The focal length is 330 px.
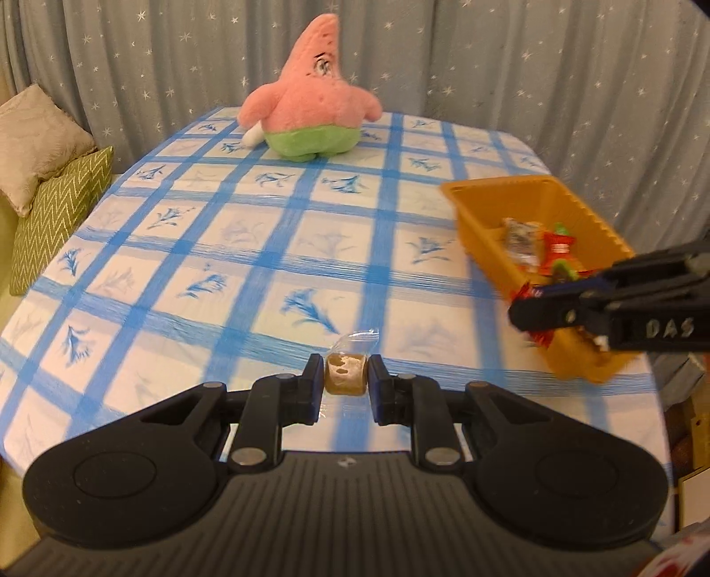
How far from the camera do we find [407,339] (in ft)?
0.975

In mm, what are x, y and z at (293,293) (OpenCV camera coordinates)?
(-53, 12, 330)

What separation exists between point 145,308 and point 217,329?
9.4 centimetres

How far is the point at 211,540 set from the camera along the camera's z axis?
3.7cm

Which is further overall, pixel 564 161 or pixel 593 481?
pixel 564 161

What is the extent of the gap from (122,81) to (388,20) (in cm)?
84.6

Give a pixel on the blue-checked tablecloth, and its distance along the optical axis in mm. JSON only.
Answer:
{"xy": [249, 249], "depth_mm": 373}

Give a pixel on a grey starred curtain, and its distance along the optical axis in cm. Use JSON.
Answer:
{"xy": [533, 67], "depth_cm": 59.1}

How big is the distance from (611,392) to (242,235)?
0.457 meters

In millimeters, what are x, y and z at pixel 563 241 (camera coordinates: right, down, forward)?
(277, -51, 356)

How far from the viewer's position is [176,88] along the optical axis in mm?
762

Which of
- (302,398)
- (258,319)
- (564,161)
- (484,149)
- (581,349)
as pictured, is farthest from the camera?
(564,161)

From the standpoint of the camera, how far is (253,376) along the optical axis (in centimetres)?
26.5

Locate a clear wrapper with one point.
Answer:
(346, 377)

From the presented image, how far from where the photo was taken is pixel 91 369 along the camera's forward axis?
0.248 metres

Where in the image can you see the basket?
[484,213]

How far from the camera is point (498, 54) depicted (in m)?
0.608

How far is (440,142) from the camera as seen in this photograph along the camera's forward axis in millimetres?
611

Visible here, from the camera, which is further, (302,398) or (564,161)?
(564,161)

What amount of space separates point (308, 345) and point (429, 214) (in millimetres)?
253

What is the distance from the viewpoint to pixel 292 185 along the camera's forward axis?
0.461 m
